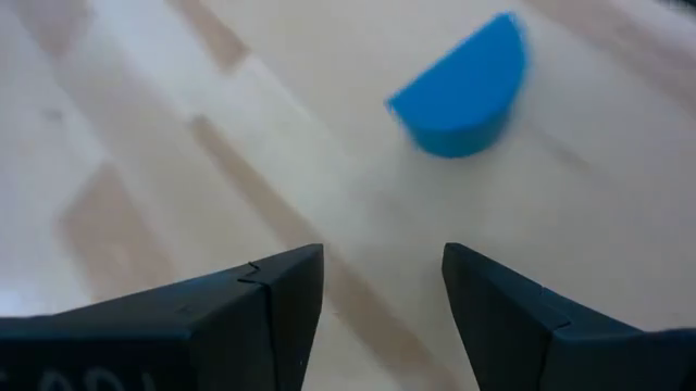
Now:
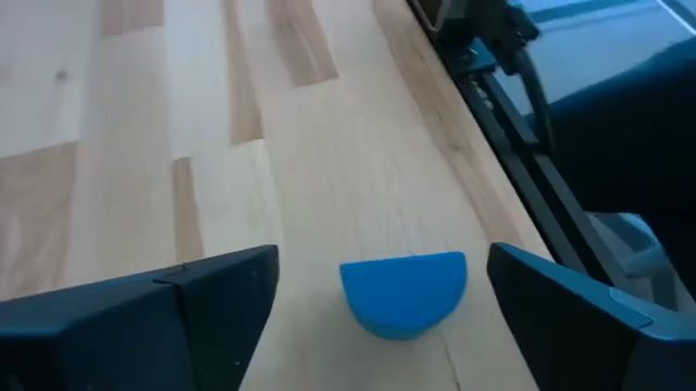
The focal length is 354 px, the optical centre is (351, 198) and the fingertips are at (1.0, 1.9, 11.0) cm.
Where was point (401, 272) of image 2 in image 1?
[451, 69]
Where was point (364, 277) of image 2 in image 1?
[416, 96]
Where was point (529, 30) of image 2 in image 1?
out of view
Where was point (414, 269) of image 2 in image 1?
[465, 59]
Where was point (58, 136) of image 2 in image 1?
[88, 163]
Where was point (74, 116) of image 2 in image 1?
[89, 140]
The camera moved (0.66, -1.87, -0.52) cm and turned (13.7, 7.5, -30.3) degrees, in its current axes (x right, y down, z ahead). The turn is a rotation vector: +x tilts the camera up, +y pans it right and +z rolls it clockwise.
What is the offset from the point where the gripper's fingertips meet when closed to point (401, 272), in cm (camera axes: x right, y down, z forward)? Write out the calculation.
In image 1: (451, 69)
Lens distortion: small
Corrected for the turn = (451, 69) rotated by (-13.7, -7.5, 30.3) degrees = (428, 208)
Shift in y = 208 − 272 = -64 px
Pixels from centre = 208 − 198 = 10 px
Depth = (focal length × move down − pixels from centre × move ahead) ÷ shift = (354 × (-1.87) − 10 × (-0.52)) ÷ (-64) = (-661.98 − (-5.2)) ÷ (-64) = -656.78 ÷ (-64) = 10.3 cm
Right of the camera = (x − centre x) × depth ÷ focal length = (401 − 351) × 10.3 ÷ 354 = 1.5 cm
Down from the camera = (y − centre y) × depth ÷ focal length = (272 − 198) × 10.3 ÷ 354 = 2.2 cm
Offset = (right, down, depth) − fingertips = (1.5, 2.2, 10.3) − (1.0, 1.9, 11.0) = (0.5, 0.3, -0.7) cm
Between the fingers? yes
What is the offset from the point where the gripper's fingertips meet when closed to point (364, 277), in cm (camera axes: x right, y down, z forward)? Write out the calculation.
In image 1: (416, 96)
Lens distortion: small
Corrected for the turn = (416, 96) rotated by (-13.7, -7.5, 30.3) degrees = (389, 213)
Shift in y = 213 − 277 = -64 px
Pixels from centre = 213 − 198 = 15 px
Depth = (focal length × move down − pixels from centre × move ahead) ÷ shift = (354 × (-1.87) − 15 × (-0.52)) ÷ (-64) = (-661.98 − (-7.8)) ÷ (-64) = -654.18 ÷ (-64) = 10.2 cm
Right of the camera = (x − centre x) × depth ÷ focal length = (364 − 351) × 10.2 ÷ 354 = 0.4 cm
Down from the camera = (y − centre y) × depth ÷ focal length = (277 − 198) × 10.2 ÷ 354 = 2.3 cm
Offset = (right, down, depth) − fingertips = (0.4, 2.3, 10.2) − (1.0, 1.9, 11.0) = (-0.6, 0.4, -0.8) cm
Between the fingers? yes
